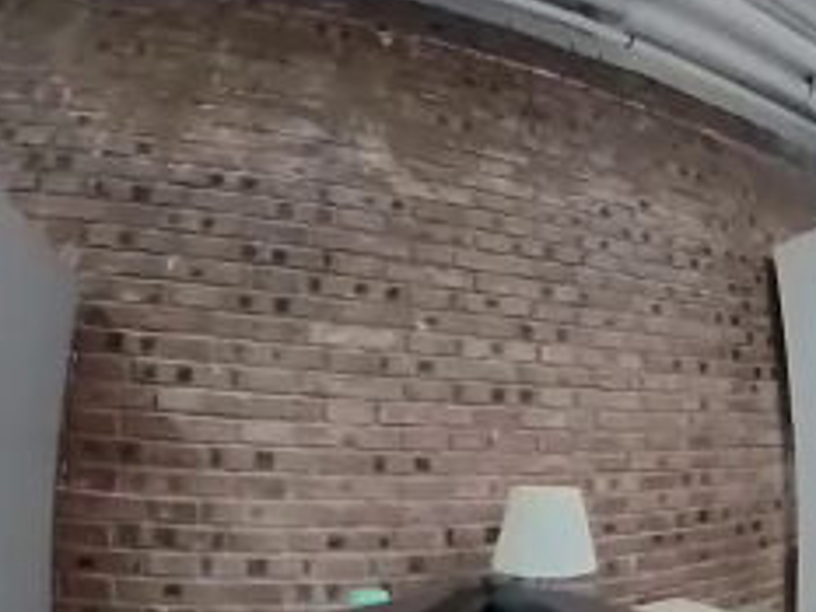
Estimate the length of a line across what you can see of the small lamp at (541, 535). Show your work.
Actual size ≈ 16.9 cm
Endpoints: (502, 535), (590, 535)
Apparent size = 590 − 502 = 88 px
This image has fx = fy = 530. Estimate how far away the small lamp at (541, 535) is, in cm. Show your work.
Depth = focal length × actual size / apparent size = 530 × 16.9 / 88 = 101.8 cm
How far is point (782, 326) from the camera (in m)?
1.84
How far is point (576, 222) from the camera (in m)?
1.52
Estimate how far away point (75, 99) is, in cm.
100.7
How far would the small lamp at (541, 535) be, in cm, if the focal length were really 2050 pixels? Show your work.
Depth = focal length × actual size / apparent size = 2050 × 16.9 / 88 = 393.7 cm
